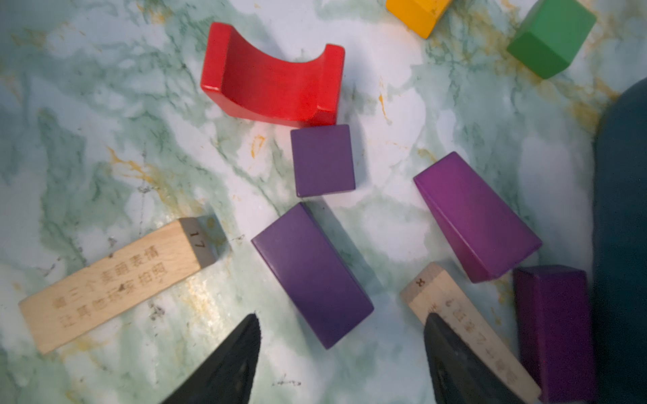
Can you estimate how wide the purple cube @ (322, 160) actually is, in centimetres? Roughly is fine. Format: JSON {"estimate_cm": 3}
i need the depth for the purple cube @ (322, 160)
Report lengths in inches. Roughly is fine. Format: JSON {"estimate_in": 4}
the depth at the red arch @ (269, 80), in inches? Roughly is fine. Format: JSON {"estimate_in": 4}
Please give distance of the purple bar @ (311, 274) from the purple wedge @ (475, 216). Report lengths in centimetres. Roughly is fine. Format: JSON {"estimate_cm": 9}
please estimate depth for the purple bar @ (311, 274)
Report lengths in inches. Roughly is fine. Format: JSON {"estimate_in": 4}
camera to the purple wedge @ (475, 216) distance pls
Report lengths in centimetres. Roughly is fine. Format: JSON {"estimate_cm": 12}
